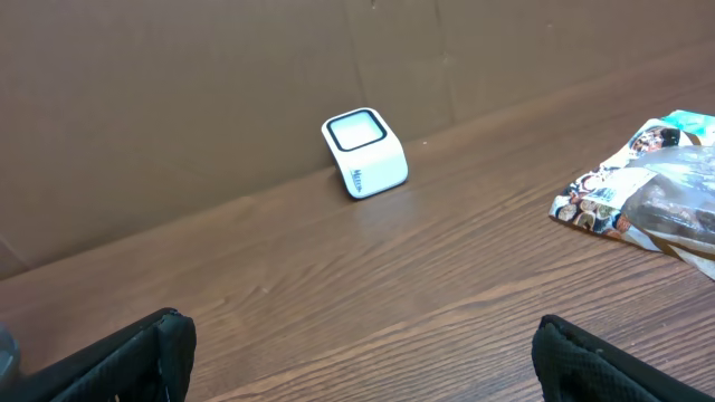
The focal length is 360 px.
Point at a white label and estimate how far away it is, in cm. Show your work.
Pixel: (627, 179)
Endpoints: (600, 204), (644, 168)
Span in pixels = √((644 - 600)² + (204 - 168)²) = 57 px
Physical span ≈ 5.4 cm
Depth = focal length × physical span / span in pixels = 360 × 5.4 / 57 = 34.1 cm
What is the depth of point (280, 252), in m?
0.442
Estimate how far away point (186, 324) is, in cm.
9.8
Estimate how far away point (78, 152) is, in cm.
54.6
